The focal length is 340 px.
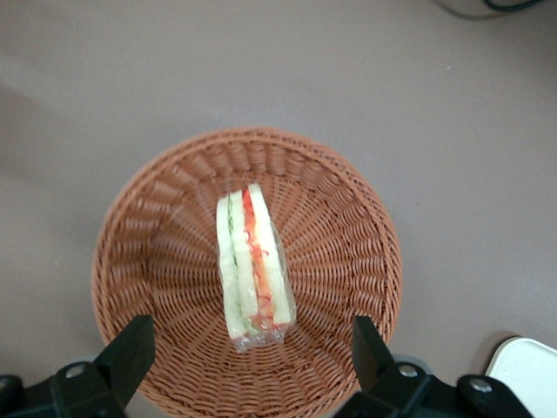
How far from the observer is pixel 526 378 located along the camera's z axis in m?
0.394

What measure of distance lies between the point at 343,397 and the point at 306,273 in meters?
0.124

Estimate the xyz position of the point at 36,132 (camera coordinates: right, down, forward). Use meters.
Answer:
(-0.259, -0.086, 0.356)

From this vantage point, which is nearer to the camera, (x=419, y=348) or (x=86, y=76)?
(x=86, y=76)

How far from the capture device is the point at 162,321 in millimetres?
357

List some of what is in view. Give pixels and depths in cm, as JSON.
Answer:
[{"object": "sandwich", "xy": [252, 261], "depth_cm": 26.2}]

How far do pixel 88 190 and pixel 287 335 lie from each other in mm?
265

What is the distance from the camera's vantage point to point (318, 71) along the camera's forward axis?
0.374m

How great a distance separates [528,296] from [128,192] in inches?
17.95

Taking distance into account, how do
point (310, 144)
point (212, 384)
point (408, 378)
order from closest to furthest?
point (408, 378) < point (310, 144) < point (212, 384)

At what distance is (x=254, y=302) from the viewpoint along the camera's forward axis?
25.1 centimetres

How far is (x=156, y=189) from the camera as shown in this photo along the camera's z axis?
0.324 meters

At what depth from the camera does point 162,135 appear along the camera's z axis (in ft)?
1.197

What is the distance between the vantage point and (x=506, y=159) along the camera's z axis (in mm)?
389

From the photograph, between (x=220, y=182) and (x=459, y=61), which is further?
(x=459, y=61)

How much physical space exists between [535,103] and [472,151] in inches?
3.73

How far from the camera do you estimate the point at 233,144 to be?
31.9 cm

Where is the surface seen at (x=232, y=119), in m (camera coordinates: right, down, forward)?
(-0.053, -0.103, 0.369)
